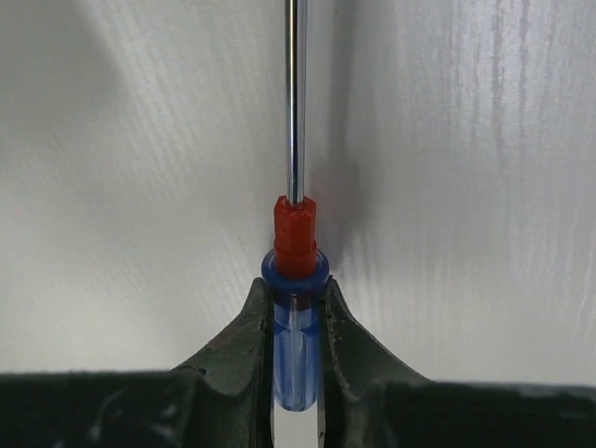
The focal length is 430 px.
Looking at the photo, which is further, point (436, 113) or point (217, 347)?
point (436, 113)

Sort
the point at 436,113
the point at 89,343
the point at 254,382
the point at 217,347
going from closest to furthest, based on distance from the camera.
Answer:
the point at 254,382
the point at 217,347
the point at 436,113
the point at 89,343

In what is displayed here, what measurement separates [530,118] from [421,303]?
0.260ft

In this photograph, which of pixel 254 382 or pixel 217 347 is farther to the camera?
pixel 217 347

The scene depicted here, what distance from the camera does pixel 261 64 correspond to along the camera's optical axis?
0.371 feet

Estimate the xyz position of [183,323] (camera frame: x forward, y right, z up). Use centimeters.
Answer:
(19.1, -5.1, -4.4)

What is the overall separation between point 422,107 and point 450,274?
6.5 centimetres

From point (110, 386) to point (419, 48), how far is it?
10.2 centimetres

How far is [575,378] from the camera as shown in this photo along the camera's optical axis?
18.0 centimetres

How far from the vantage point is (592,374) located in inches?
6.98

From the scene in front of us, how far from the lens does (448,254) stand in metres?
0.146

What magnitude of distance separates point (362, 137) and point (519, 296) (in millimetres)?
88

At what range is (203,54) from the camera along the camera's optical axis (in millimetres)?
113

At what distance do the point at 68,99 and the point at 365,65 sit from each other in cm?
8.6

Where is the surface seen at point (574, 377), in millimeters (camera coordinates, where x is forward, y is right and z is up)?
(180, 121, -67)

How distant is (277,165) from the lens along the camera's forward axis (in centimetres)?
13.2

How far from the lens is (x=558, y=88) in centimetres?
10.6

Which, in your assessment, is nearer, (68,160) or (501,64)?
(501,64)

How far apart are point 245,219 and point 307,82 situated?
5.4 centimetres

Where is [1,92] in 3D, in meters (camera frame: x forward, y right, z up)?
(0.127, -0.087, 0.038)

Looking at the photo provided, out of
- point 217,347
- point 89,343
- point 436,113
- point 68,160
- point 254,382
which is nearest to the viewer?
point 254,382

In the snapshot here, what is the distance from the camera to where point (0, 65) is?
0.122 meters

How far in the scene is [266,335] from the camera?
94 mm
